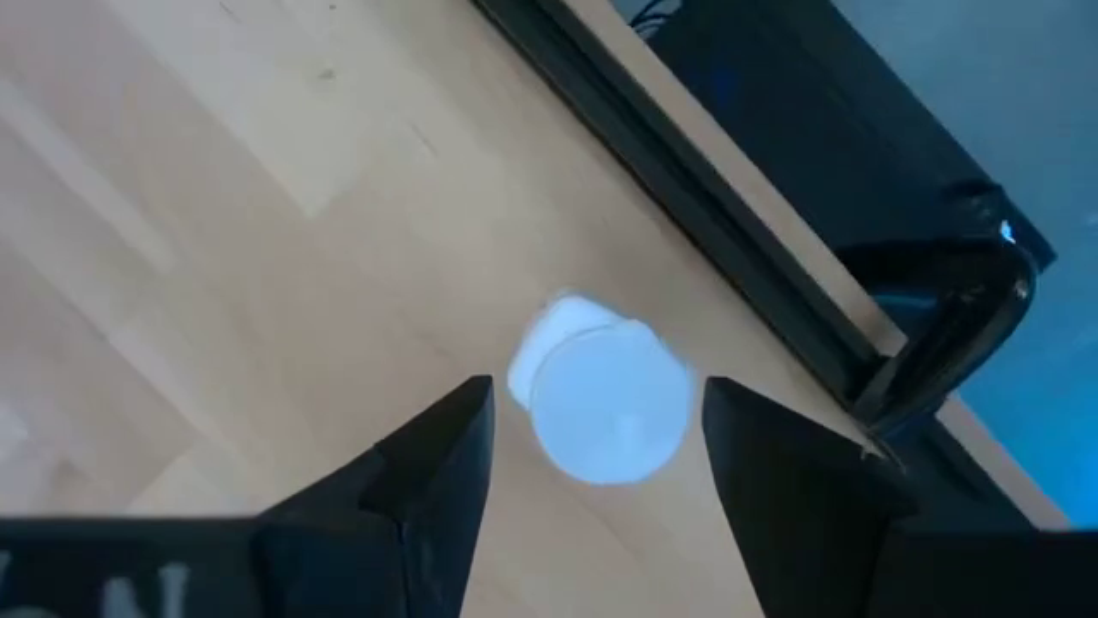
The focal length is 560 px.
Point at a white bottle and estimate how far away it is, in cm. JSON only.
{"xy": [601, 399], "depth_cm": 13.4}
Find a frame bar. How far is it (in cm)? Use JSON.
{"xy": [687, 163], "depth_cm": 18.9}
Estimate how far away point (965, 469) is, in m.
0.197
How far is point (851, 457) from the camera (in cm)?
7.1
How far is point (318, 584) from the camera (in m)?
0.042
